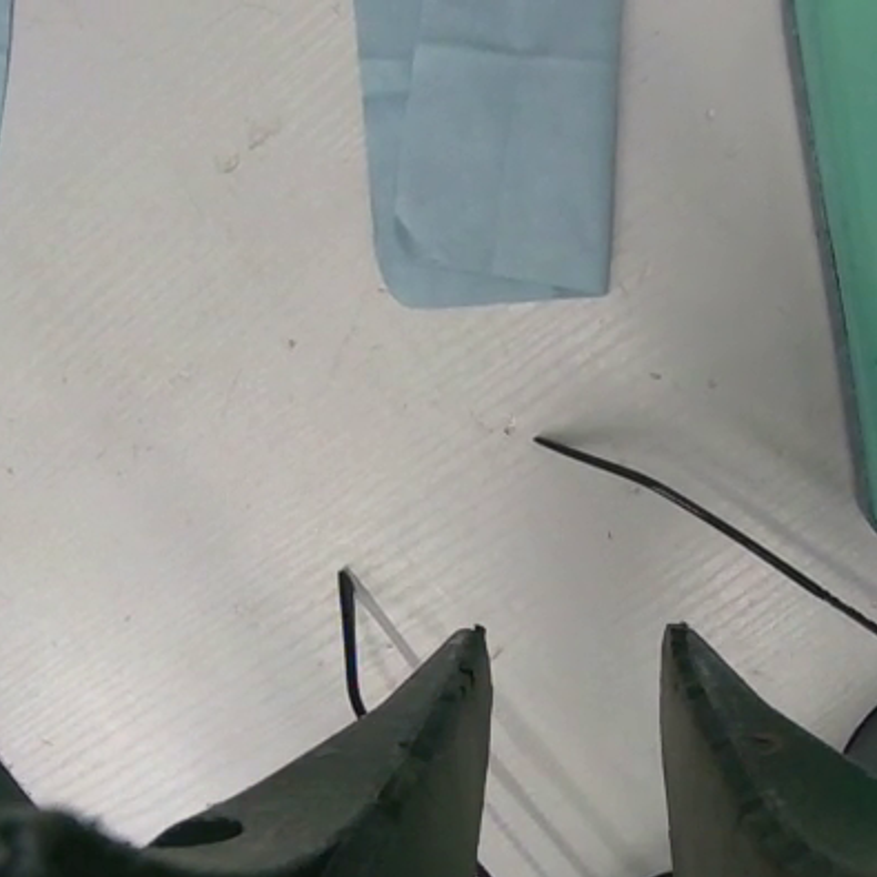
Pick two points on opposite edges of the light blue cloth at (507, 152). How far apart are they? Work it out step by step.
True size: about 7.2 cm
Endpoints: (369, 152), (613, 152)
Size in pixels = 613 - 369 = 244 px
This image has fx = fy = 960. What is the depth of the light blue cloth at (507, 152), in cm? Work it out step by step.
Distance = focal length * true size / size in pixels = 960 * 7.2 / 244 = 28.3 cm
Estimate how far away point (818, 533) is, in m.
0.294
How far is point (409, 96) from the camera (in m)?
0.278
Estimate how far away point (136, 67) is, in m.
0.283
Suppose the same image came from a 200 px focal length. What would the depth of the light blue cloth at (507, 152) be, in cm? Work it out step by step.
Distance = focal length * true size / size in pixels = 200 * 7.2 / 244 = 5.9 cm
